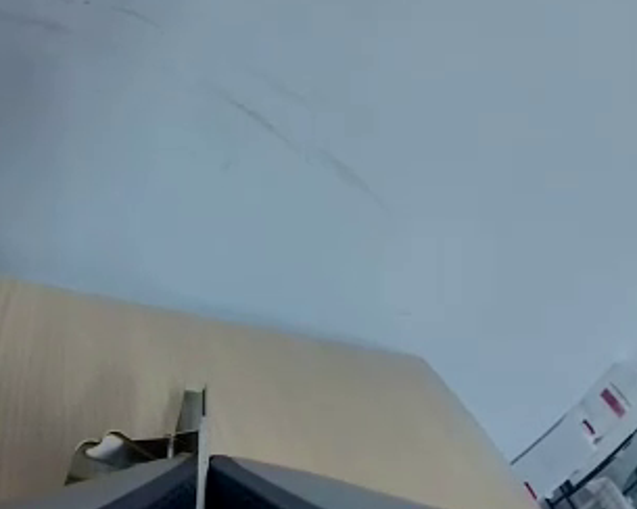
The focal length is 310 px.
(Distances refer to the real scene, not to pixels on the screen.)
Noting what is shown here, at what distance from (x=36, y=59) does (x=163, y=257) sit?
1.173 feet

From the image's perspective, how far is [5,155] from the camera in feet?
1.01

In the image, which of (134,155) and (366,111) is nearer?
(134,155)

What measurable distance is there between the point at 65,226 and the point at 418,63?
622mm

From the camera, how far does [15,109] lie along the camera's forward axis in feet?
0.96

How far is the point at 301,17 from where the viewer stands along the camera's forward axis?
0.41m

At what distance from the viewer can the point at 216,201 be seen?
1.532 ft

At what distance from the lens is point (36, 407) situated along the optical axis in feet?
0.39

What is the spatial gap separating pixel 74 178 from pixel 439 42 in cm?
61.8

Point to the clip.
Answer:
[195, 414]

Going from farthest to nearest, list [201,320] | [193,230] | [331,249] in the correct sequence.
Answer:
[331,249] → [193,230] → [201,320]

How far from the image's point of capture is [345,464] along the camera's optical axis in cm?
26.7

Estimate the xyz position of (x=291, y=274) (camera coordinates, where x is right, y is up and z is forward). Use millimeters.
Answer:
(-47, -35, 571)

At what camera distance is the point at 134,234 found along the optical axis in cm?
43.5

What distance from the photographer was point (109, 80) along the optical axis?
0.34 m

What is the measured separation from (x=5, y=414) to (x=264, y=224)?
44.1 centimetres

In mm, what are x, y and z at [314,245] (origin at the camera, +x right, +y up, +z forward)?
(-7, 16, 564)

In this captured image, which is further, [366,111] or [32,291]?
[366,111]
